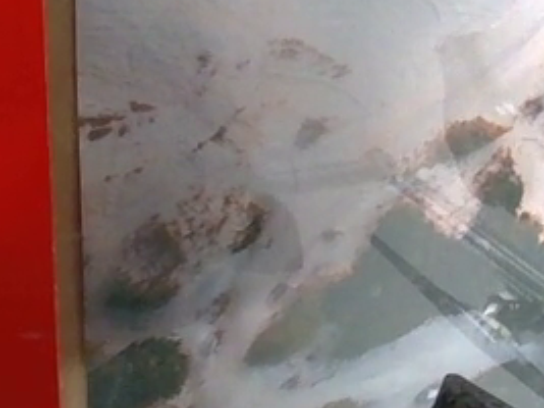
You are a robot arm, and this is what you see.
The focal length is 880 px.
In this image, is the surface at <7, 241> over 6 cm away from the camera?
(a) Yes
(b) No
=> (a) Yes
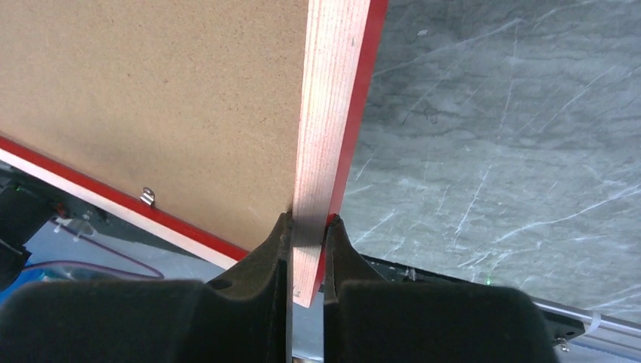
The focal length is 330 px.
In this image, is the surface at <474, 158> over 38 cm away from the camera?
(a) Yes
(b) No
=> (b) No
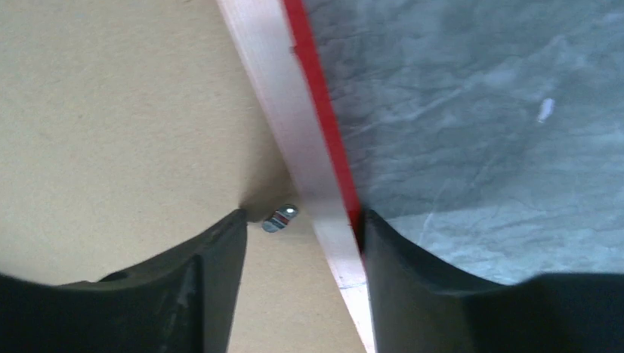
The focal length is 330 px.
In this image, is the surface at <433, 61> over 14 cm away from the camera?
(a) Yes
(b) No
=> (b) No
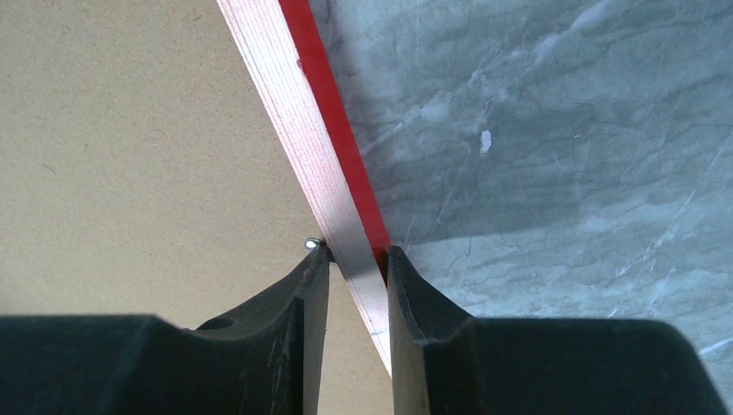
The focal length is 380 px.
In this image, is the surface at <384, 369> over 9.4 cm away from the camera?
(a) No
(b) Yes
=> (b) Yes
